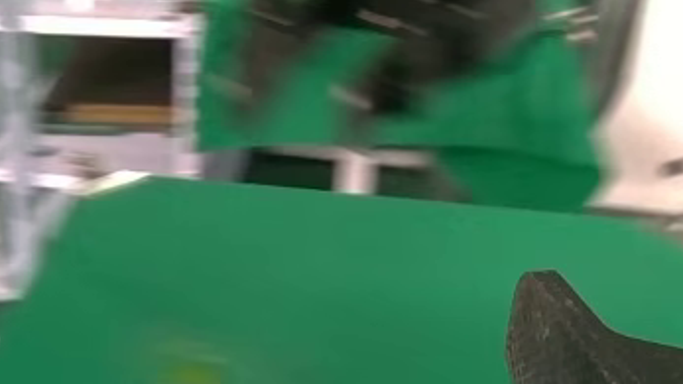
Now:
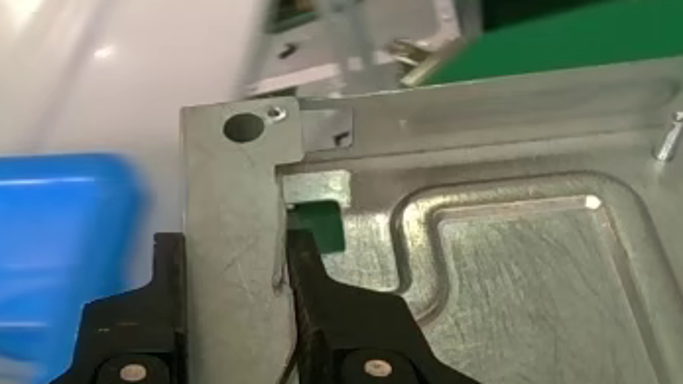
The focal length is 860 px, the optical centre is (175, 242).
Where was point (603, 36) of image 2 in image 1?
[255, 214]
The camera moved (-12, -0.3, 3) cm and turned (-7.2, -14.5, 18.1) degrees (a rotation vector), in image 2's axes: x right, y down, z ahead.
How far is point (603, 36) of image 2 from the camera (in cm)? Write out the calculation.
In image 1: (255, 214)
Lens distortion: small
With the camera's turn undone = (255, 214) rotated by (7.2, 14.5, -18.1) degrees = (452, 40)
Parallax in x = 452 - 603 = -151 px
Pixels from centre = 452 - 175 = 277 px
Depth = (focal length × move right - pixels from centre × move ahead) / parallax = (860 × (-12) - 277 × 3) / (-151) = (-10320 - 831) / (-151) = -11151 / (-151) = 73.8 cm
